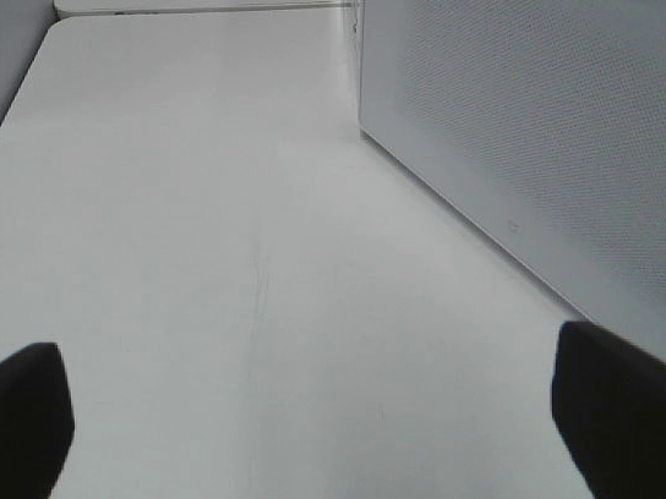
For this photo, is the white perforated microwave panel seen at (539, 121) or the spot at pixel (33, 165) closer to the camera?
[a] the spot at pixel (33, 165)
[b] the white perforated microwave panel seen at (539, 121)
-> [b]
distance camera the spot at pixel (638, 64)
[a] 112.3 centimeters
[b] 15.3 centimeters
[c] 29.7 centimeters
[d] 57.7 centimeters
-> [c]
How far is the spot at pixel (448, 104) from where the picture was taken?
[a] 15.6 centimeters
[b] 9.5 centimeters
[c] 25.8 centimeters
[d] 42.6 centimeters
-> [d]
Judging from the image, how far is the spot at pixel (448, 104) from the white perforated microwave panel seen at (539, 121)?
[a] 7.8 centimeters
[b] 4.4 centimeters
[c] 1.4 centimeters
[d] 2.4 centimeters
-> [a]
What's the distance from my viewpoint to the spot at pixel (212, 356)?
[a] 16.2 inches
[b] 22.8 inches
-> [a]
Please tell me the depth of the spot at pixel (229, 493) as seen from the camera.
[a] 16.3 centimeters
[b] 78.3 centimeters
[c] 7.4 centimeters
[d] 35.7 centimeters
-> [d]
